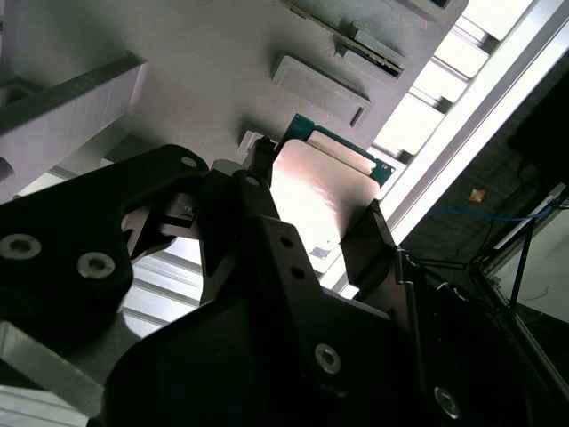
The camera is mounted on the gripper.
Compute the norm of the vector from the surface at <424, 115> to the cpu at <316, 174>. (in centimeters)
~12 cm
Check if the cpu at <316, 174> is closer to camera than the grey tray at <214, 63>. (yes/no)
Yes
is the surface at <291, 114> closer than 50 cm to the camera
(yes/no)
Yes
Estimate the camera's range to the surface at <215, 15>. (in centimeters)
~19 cm
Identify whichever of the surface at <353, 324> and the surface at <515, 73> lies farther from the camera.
The surface at <515, 73>
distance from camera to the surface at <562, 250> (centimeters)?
~116 cm
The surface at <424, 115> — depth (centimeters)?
~22 cm
